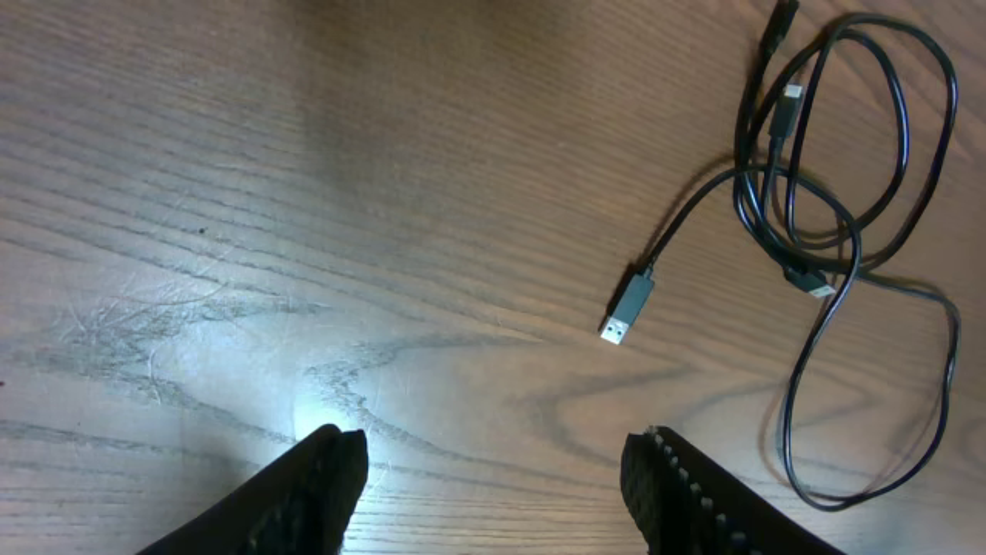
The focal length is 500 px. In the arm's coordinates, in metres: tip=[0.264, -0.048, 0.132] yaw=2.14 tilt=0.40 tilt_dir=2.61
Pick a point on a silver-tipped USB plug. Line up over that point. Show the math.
Silver-tipped USB plug: pixel (626, 309)
Spot straight below the gripper: (380, 270)
Gap right in the picture ≈ 0.127 m
Gap up in the picture ≈ -0.029 m
Picture right, in the arm's axes = (cos(yaw), sin(yaw)) = (cos(2.14), sin(2.14)) = (-0.539, 0.842)
Picture up, in the arm's axes = (-sin(yaw), cos(yaw)) = (-0.842, -0.539)
Move = gap right × picture right + gap up × picture up = 0.127 × (-0.539, 0.842) + (-0.029) × (-0.842, -0.539) = (-0.044, 0.123) m
Target = tip + move = (0.264, -0.048) + (-0.044, 0.123) = (0.220, 0.075) m
Length of the move = √((-0.044)² + 0.123²) = 0.131 m
Lined up before moving (within 0.02 m)? 0.131 ≥ 0.02, so no
